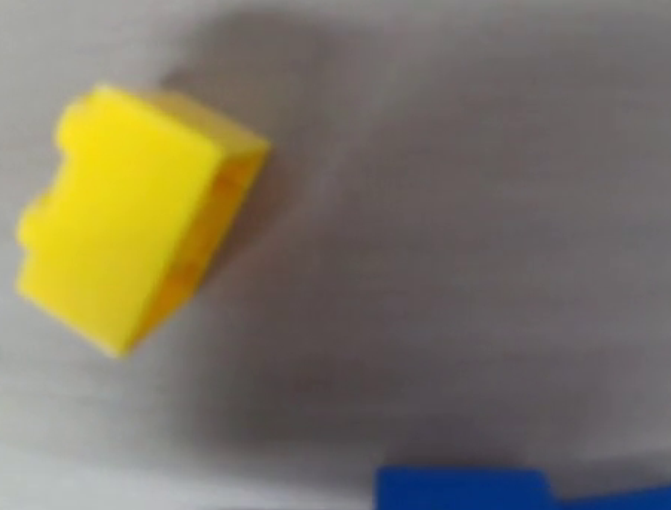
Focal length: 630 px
1. How far is the surface at 206,28 from where the picture was taken?
9.9 cm
2. Please identify which of the surface at 292,283 and the yellow brick at 142,222 is nearest the camera.
the yellow brick at 142,222
3. Work out how far the surface at 481,177 is from the camera's viewpoint.
10.0 cm
4. What distance separates the surface at 447,255 from the camera?
10.3 cm
5. how far is the surface at 582,382 from the yellow brick at 142,222 in real life
8.1 cm
6. Could you estimate how far the surface at 582,382 is from the camera?
10.6 cm
7. If I'm looking through this camera, how far away is the surface at 631,66?
9.3 cm
8. Depth to the surface at 217,57, please.
9.9 cm
